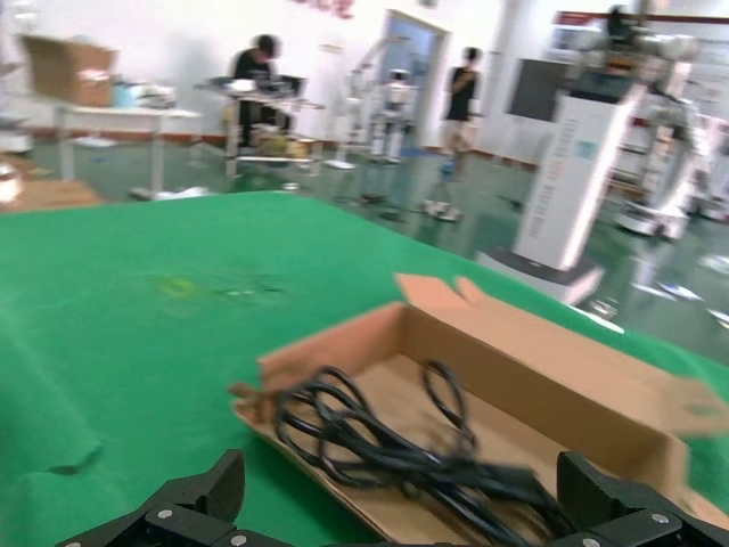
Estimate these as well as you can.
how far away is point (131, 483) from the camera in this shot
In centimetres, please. 26.2 centimetres
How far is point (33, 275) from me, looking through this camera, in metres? 0.467 metres
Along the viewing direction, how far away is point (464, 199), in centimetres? 510.6 centimetres
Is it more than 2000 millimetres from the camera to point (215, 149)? Yes
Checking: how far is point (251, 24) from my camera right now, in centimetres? 455.3 centimetres
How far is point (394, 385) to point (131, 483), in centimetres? 21.7 centimetres
